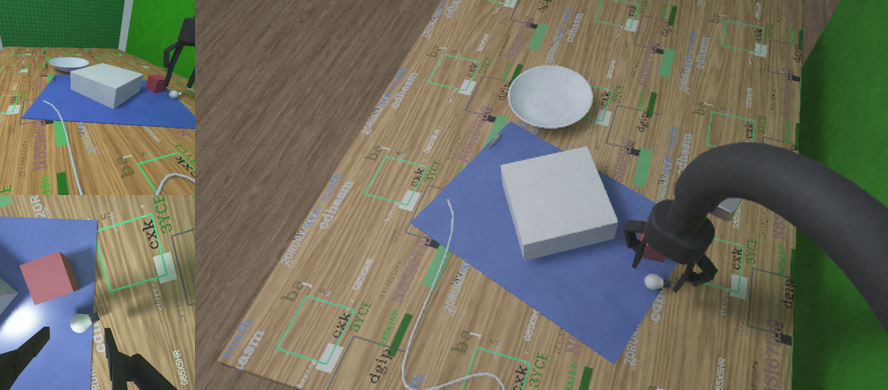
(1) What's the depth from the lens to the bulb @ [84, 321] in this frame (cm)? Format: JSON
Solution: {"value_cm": 17.5}
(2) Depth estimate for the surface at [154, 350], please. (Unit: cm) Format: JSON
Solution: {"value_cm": 20.4}
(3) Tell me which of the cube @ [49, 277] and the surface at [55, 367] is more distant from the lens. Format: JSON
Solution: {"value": "surface at [55, 367]"}
